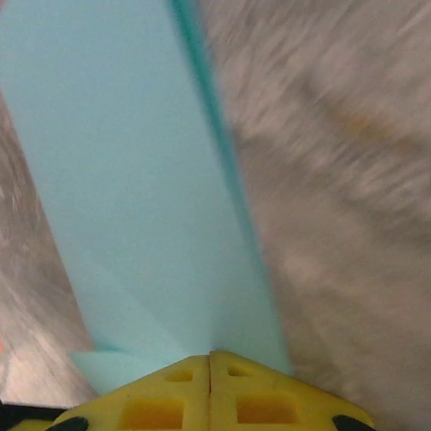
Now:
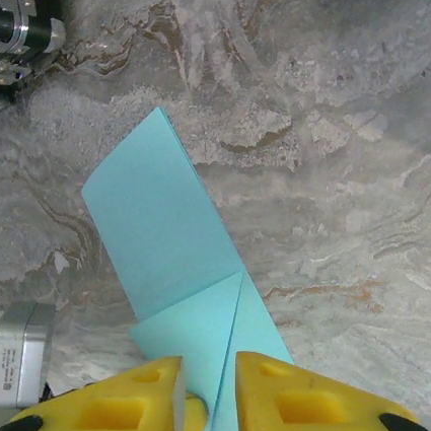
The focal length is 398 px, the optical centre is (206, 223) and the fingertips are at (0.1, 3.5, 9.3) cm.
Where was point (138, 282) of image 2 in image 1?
[88, 282]
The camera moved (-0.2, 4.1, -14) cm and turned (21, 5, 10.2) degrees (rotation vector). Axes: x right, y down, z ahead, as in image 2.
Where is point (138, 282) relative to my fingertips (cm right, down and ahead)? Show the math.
Match in image 1: (88, 282)
Lens distortion: small
Without the rotation = (88, 282) rotated by (-21, -5, -10.2) degrees = (57, 481)
Parallax in y = 481 − 282 = 199 px
Pixels from centre = 481 − 223 = 258 px
Depth = (focal length × move down − pixels from centre × move ahead) ÷ parallax = (398 × 4.1 − 258 × (-14)) ÷ 199 = (1631.8 − (-3612)) ÷ 199 = 5243.8 ÷ 199 = 26.4 cm
Right of the camera = (x − centre x) × depth ÷ focal length = (138 − 206) × 26.4 ÷ 398 = -4.5 cm
Down from the camera = (y − centre y) × depth ÷ focal length = (282 − 223) × 26.4 ÷ 398 = 3.9 cm
From the fingertips = (right, down, depth) − fingertips = (-4.5, 3.9, 26.4) − (0.1, 3.5, 9.3) = (-4.6, 0.4, 17.1) cm
Between the fingers? no
